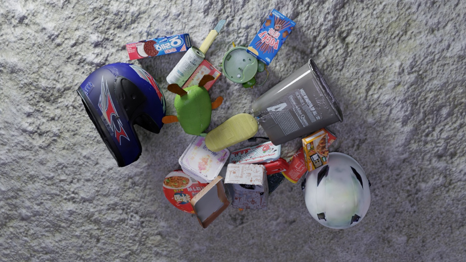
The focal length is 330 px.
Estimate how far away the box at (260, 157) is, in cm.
114.8
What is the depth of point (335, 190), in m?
1.036
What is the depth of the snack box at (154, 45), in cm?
111.5
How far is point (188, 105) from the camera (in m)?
1.059
